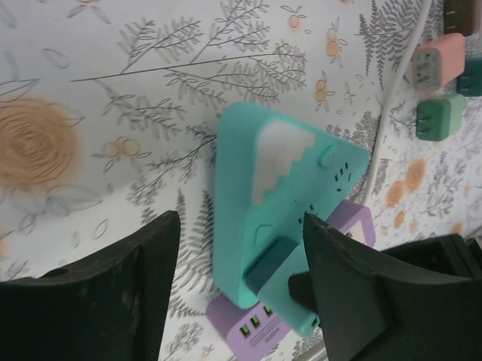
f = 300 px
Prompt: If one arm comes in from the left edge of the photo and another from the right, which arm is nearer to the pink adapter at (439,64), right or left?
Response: right

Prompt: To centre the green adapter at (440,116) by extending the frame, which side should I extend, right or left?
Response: right

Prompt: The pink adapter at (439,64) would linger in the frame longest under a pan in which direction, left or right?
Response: right

